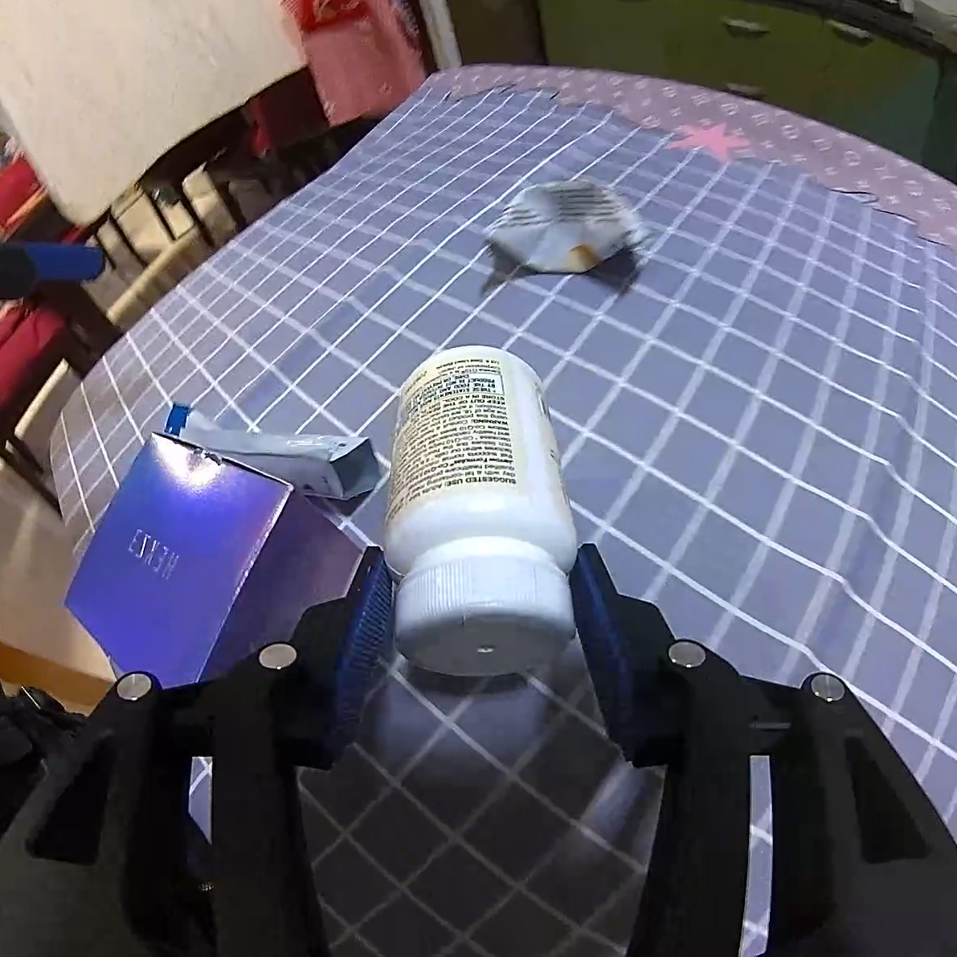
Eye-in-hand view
**Question:** If someone looked at this image through the back of the sheet, on which side of the crumpled wrapper near [571, 226] would they see the white-and-blue tube near [286, 451], left or right?
**Answer:** right

**Question:** If this image were mirrored left-to-right, would the white pill bottle near [479, 468] then be to the left or right of the white-and-blue tube near [286, 451]?
**Answer:** left

**Question:** Which statement about distance from the camera is false: the crumpled wrapper near [571, 226] is nearer or the white pill bottle near [479, 468] is nearer?
**Answer:** the crumpled wrapper is nearer

